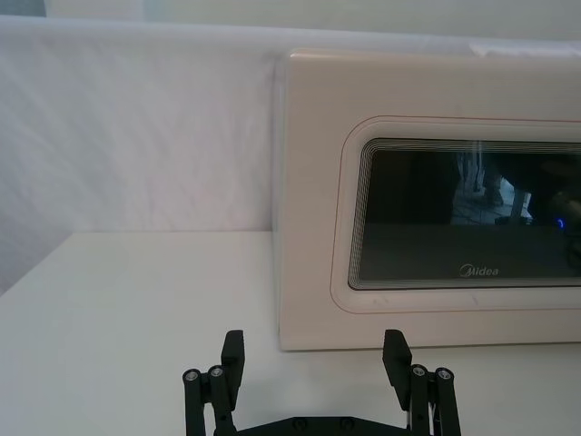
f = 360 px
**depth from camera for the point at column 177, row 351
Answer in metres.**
approx. 0.34 metres

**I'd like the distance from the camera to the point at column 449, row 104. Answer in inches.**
approx. 9 inches

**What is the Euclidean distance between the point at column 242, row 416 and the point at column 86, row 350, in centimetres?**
approx. 17 centimetres

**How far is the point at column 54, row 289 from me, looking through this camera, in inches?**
approx. 16 inches

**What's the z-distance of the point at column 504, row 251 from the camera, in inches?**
approx. 12 inches

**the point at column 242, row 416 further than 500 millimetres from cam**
no

